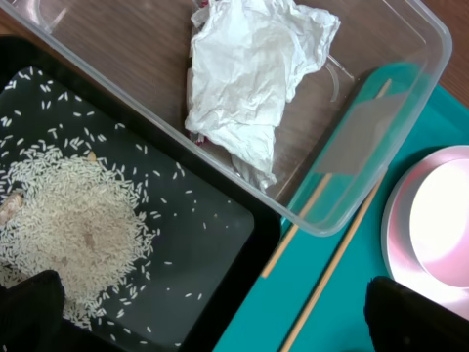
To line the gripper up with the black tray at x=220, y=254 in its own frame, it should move 0.3 cm right and 12.2 cm down.
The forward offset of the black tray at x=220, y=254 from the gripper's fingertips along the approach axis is 16.1 cm.
